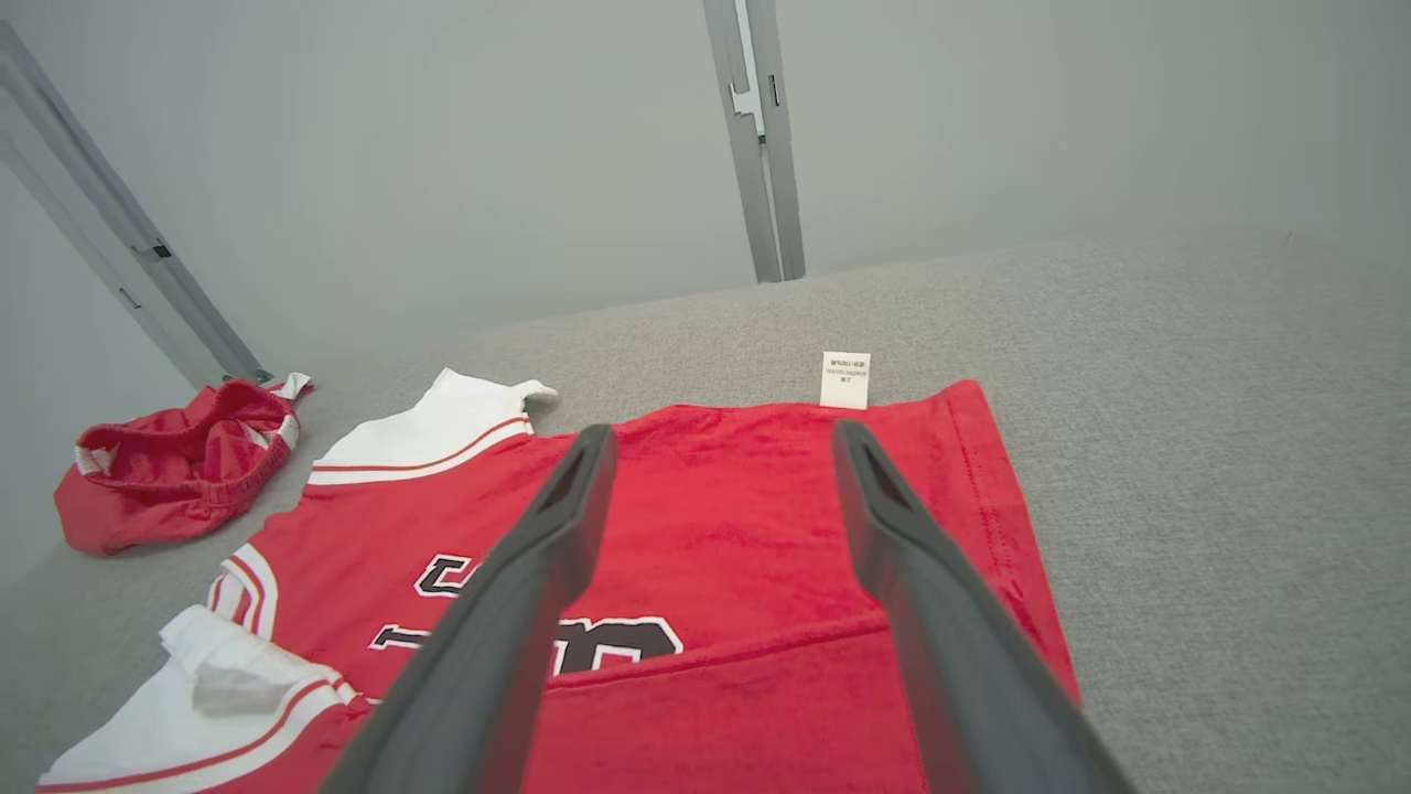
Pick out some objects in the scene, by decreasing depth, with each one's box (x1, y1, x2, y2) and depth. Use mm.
1. red cloth bag: [54, 373, 310, 556], 405 mm
2. red jersey: [207, 369, 1077, 791], 219 mm

